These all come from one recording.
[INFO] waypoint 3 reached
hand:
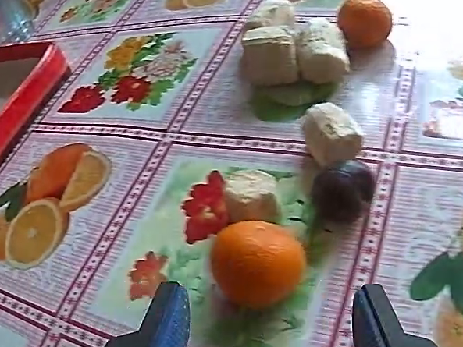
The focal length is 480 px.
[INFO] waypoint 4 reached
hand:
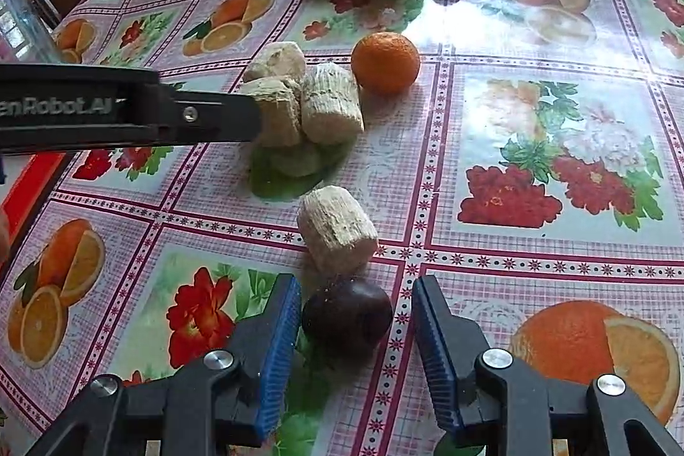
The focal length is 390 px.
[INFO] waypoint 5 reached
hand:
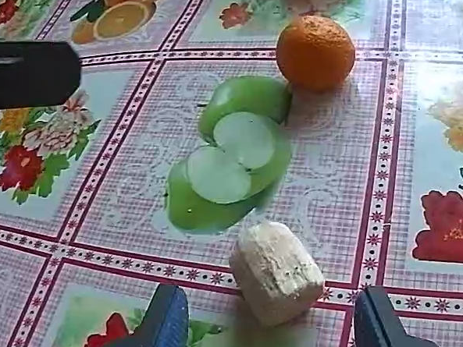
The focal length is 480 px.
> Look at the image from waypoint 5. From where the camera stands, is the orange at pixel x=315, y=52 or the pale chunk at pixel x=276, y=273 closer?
pale chunk
